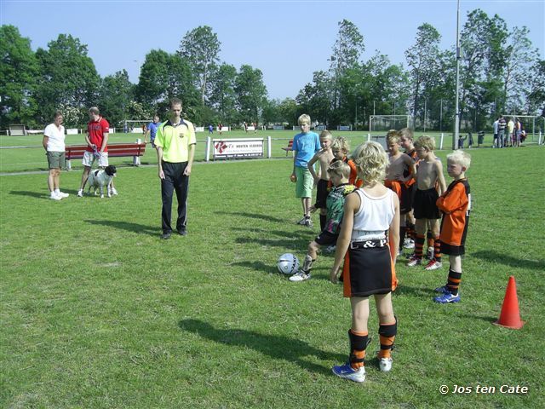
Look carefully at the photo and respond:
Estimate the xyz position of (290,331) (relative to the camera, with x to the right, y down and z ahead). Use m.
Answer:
(0.18, 1.22, 4.44)

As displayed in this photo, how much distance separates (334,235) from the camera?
212 inches

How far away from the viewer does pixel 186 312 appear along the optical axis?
194 inches

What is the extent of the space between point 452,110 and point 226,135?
31.2 m

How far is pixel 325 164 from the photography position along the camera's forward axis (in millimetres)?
7430

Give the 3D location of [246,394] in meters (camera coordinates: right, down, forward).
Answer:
(-0.19, 1.40, 3.40)

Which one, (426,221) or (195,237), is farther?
(195,237)

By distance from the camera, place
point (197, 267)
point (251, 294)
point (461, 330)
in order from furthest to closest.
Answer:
1. point (197, 267)
2. point (251, 294)
3. point (461, 330)

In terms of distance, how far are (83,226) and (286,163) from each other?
13.6 metres

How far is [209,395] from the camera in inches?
134

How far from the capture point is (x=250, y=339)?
4.29 meters

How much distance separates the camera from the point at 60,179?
51.8 ft

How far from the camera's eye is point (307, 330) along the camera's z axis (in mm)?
4469

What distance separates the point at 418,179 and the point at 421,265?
3.94 ft

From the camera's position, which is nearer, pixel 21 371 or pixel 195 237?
pixel 21 371

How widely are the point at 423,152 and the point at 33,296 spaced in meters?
5.11

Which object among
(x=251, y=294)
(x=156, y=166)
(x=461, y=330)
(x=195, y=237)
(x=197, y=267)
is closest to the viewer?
(x=461, y=330)

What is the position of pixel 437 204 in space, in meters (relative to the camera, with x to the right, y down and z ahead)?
(1.91, 0.00, 5.38)

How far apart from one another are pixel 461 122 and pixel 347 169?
55621 mm

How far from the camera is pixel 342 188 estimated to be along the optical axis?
17.1 ft

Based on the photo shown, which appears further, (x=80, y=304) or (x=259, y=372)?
(x=80, y=304)

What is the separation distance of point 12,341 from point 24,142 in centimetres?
4554

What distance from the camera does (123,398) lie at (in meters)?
3.37
